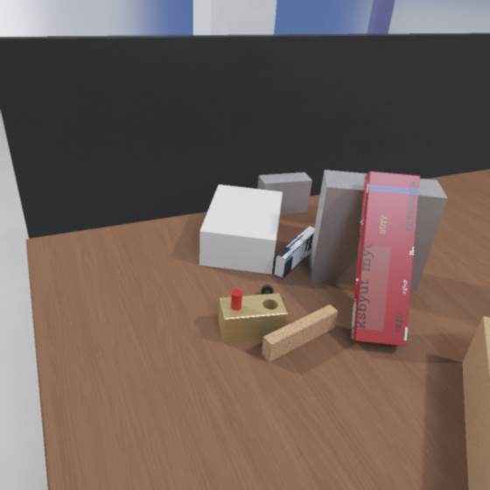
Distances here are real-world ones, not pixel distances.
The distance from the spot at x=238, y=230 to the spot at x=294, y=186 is 167 mm.
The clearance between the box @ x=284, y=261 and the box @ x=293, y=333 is 85 mm.
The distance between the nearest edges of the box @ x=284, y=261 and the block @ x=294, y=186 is 93 mm.
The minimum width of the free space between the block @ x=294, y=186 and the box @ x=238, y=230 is 16 mm.
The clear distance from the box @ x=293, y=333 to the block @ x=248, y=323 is 6 mm.
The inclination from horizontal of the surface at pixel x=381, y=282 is 54°.
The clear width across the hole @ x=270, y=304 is 17 mm.
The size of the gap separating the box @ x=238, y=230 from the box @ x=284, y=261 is 4 mm.
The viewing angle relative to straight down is 57°.
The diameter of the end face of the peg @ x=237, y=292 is 12 mm.
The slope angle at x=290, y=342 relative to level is 90°.
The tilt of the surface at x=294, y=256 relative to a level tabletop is 89°.
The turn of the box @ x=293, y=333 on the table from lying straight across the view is 36°.
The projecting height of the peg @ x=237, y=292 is 19 mm.
